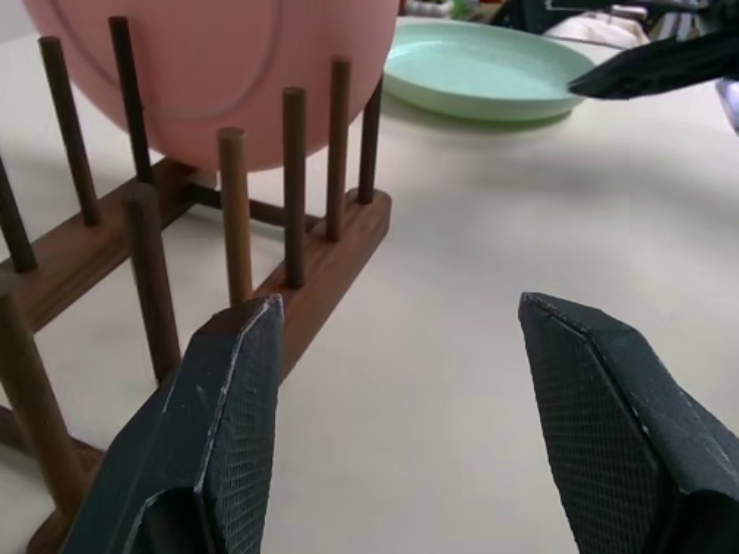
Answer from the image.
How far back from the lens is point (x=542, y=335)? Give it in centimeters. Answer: about 9.7 centimeters
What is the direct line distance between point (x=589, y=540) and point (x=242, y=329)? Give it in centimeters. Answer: about 5.6 centimeters
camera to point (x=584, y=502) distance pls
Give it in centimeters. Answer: about 8.0 centimeters
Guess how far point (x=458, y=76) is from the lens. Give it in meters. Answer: about 0.478 meters
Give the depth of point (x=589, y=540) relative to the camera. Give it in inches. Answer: about 3.1 inches
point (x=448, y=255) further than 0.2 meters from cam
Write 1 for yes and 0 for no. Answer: 1
